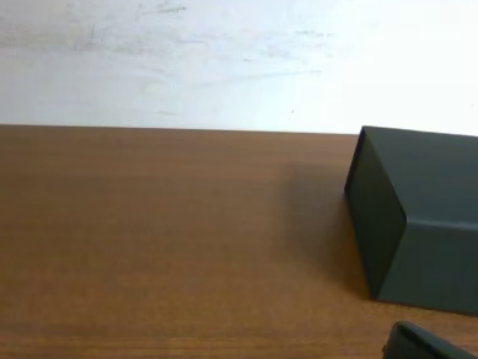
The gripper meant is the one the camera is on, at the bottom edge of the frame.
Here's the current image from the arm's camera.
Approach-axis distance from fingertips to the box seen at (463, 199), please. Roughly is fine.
0.20 m
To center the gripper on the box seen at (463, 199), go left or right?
right
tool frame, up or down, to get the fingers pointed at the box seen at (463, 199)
down
